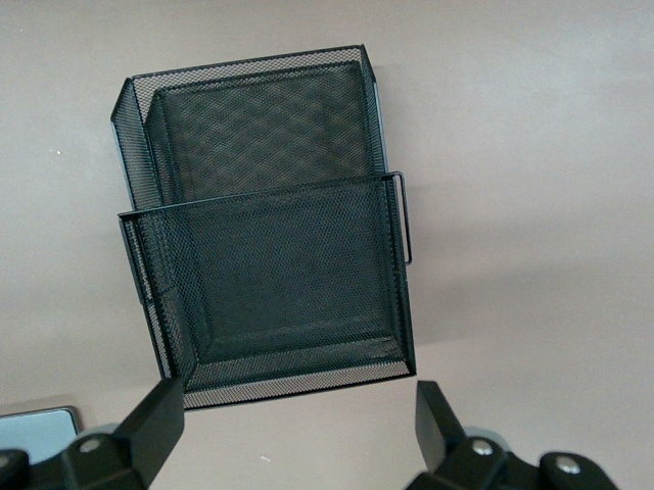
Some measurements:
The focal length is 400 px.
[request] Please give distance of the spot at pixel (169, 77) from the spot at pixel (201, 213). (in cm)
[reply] 16.0 cm
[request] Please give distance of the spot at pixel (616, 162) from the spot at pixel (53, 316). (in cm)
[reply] 75.7 cm
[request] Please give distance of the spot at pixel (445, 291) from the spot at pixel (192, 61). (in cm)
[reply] 42.5 cm
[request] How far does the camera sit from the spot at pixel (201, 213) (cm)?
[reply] 49.2 cm
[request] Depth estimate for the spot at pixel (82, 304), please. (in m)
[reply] 0.513 m
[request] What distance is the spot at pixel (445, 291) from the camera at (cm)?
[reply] 52.7 cm
